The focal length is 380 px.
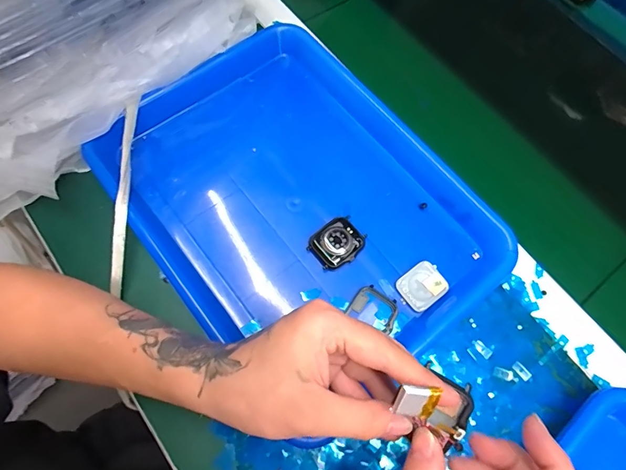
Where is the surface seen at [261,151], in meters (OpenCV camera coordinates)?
(-0.050, -0.081, 0.368)

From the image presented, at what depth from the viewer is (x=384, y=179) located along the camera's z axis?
0.355 m

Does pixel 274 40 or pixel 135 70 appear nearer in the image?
pixel 135 70

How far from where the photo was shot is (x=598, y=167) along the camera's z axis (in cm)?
87.9

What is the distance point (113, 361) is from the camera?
0.765ft

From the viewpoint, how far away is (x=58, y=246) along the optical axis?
0.342m

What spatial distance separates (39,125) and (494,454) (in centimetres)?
38.8

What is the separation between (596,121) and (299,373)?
970 millimetres

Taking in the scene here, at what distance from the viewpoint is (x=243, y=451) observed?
285 mm

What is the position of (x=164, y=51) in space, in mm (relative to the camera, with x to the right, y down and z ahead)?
(-133, -164, 336)

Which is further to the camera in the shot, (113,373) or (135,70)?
(135,70)

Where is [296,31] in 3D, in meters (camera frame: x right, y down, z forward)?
(-0.017, -0.211, 0.391)

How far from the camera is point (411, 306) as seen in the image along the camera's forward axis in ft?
1.048

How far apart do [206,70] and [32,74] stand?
0.146 metres

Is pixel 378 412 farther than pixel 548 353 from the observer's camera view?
No

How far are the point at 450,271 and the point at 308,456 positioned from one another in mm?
193

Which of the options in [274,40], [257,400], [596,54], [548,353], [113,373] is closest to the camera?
[257,400]

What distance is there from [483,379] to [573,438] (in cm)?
6.6

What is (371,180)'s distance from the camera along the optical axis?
1.165 feet

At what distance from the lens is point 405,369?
0.650ft

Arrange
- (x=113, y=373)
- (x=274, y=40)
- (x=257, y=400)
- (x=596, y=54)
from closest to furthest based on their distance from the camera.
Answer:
(x=257, y=400)
(x=113, y=373)
(x=274, y=40)
(x=596, y=54)

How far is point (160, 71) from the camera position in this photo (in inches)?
13.65

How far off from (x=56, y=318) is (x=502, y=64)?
1.014 meters
